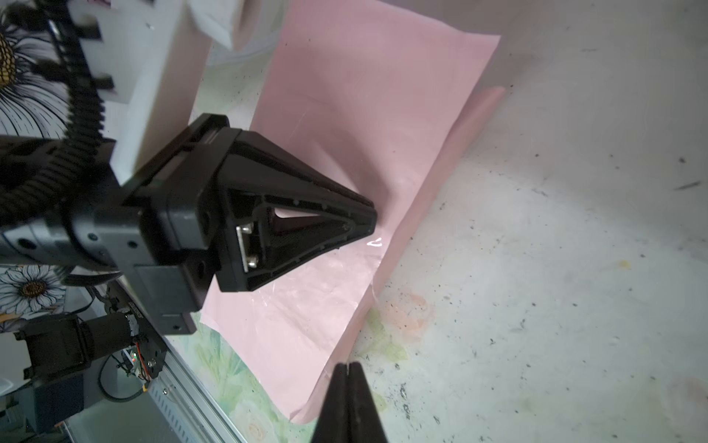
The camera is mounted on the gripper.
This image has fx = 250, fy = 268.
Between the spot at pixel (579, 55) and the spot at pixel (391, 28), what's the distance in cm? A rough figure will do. 13 centimeters
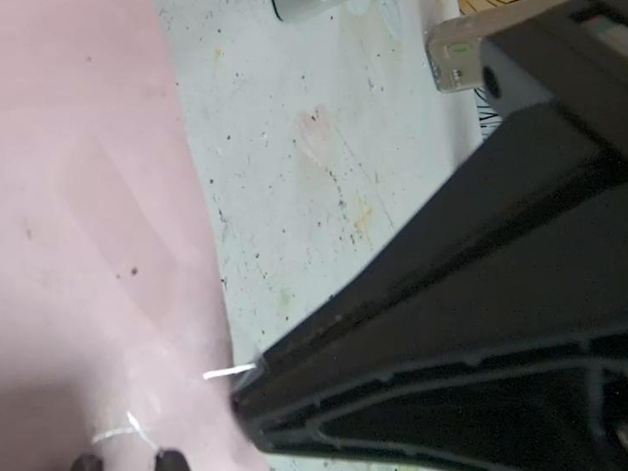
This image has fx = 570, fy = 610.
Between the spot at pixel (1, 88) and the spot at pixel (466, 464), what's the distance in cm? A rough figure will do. 11 centimeters
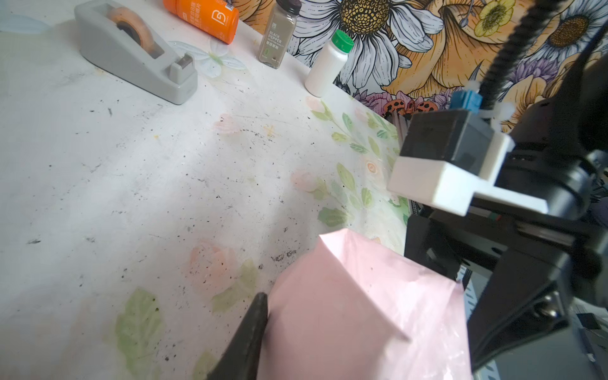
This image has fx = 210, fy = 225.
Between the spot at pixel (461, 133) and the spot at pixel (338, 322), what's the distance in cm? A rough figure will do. 9 centimeters
